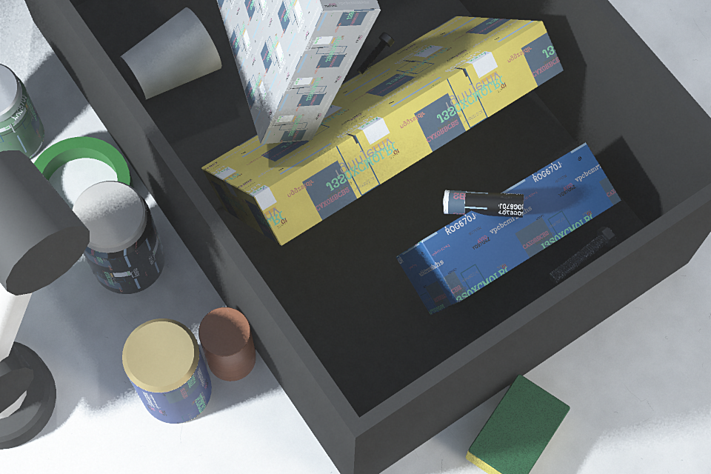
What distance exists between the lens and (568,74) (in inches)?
48.48

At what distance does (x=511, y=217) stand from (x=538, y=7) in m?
0.22

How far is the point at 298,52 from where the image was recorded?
103.3cm

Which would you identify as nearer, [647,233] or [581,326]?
[647,233]

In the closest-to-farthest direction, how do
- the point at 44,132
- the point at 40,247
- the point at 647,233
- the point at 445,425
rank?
the point at 40,247 → the point at 647,233 → the point at 445,425 → the point at 44,132

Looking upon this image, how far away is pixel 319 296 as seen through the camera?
1236 mm

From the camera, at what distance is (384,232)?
1.26 meters

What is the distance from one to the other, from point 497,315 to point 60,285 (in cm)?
42.5

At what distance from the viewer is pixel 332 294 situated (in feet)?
4.06

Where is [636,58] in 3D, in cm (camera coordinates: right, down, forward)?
(24.2, -15.4, 110.0)

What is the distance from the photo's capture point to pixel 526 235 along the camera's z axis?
113.7cm

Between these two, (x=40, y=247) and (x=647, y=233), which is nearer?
(x=40, y=247)

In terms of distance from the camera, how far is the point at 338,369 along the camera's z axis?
3.968 ft

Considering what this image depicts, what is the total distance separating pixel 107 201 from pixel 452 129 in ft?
1.03

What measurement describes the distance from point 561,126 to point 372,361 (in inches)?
12.51

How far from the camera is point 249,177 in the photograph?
1143 mm

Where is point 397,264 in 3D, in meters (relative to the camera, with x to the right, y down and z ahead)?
(0.041, 0.026, 1.250)

